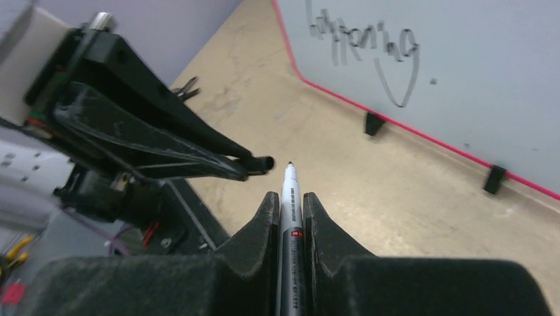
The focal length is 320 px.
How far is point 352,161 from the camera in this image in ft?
1.309

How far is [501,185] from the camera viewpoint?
0.953 ft

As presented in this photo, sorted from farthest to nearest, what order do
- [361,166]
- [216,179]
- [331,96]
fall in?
[216,179] > [331,96] > [361,166]

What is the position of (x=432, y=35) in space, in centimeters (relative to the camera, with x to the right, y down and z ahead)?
(12.6, -10.1, 25.8)

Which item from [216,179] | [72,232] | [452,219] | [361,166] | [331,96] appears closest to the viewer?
[452,219]

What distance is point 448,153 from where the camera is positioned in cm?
33.9

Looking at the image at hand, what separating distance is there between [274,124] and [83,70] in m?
0.341

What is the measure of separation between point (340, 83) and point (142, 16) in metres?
0.470

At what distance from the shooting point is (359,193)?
374 mm

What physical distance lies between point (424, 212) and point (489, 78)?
14.9 centimetres

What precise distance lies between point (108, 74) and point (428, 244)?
12.08 inches

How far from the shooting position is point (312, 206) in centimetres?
12.8

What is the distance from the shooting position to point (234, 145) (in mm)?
232

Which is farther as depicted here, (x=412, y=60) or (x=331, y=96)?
(x=331, y=96)

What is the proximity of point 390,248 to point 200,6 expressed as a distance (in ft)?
2.090

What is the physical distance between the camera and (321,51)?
0.400 m

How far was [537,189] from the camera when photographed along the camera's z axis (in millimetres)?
263

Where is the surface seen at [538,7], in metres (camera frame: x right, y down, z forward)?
(0.157, -0.091, 0.185)

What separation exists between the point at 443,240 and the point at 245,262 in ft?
0.951

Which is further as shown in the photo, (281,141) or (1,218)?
(1,218)

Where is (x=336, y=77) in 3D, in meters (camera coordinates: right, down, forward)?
(0.073, -0.104, 0.411)

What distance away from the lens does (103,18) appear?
0.627ft

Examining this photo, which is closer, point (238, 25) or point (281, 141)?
point (281, 141)
